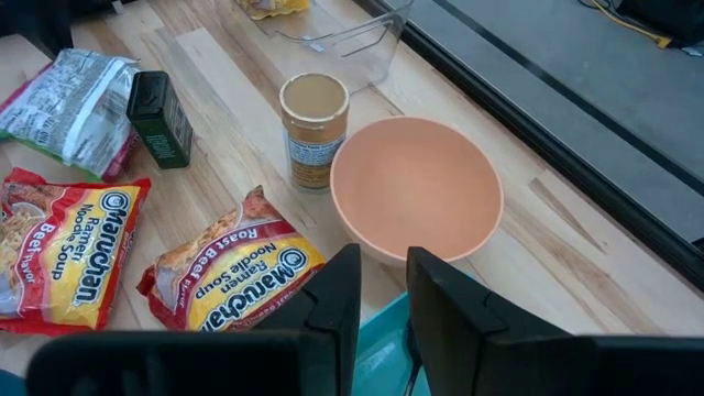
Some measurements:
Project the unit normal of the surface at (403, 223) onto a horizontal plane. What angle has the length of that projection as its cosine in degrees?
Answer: 86 deg
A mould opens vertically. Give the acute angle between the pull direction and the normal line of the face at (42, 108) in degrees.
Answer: 5 deg
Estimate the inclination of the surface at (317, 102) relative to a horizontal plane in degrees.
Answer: 17 deg
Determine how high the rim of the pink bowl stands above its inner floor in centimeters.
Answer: 6.3 cm
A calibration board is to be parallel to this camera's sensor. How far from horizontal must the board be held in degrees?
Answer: 31 deg
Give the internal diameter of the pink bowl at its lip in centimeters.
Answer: 13.7 cm
